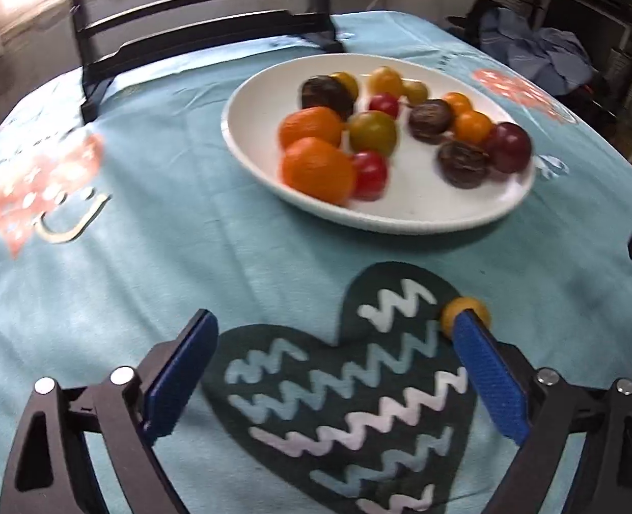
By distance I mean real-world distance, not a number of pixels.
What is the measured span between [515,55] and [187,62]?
3.276 ft

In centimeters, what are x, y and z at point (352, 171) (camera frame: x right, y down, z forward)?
(2.1, -4.9, 17.5)

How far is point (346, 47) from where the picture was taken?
1.279 ft

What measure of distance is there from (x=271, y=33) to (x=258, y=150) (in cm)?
27.3

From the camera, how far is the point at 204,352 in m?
0.104

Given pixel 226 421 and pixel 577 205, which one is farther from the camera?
pixel 577 205

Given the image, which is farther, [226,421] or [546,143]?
[546,143]

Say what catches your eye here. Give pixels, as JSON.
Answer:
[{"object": "small yellow tomato", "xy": [464, 302]}, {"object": "white oval plate", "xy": [462, 212]}]

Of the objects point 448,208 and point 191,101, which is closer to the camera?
point 448,208

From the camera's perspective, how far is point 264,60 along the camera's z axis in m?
0.349

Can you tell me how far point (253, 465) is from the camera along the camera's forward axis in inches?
4.71

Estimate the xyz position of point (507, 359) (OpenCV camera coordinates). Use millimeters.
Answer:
(56, 32, 78)

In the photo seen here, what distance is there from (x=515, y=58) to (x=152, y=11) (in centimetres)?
103.7

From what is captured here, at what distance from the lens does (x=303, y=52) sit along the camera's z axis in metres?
0.371

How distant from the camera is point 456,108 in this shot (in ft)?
0.777

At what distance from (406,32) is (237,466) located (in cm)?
62.2

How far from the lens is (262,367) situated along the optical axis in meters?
0.147

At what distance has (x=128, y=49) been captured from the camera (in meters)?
0.294
